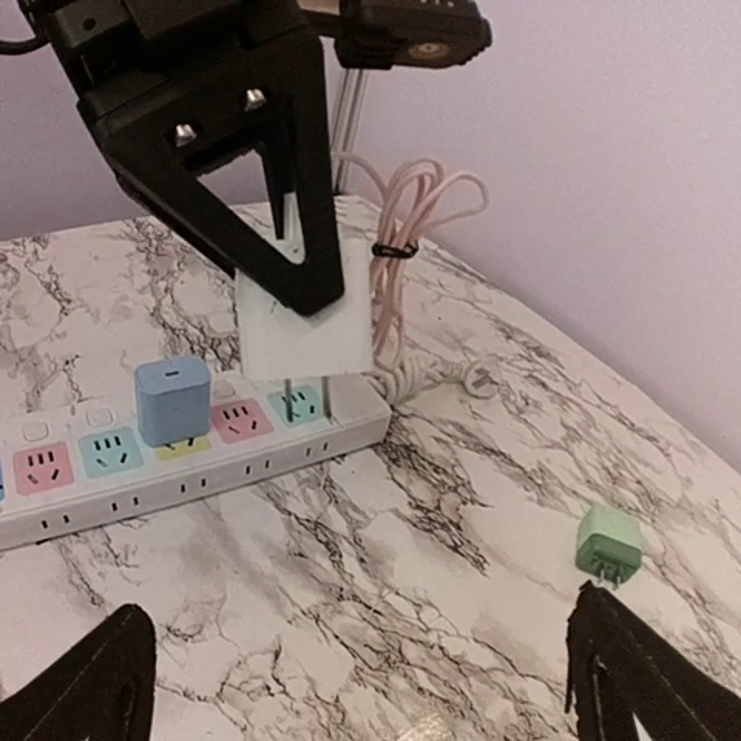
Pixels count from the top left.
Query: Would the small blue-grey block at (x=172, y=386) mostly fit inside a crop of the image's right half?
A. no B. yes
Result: A
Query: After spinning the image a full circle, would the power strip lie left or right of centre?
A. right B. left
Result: B
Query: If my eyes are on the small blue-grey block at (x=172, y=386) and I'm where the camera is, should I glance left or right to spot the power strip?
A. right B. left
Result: B
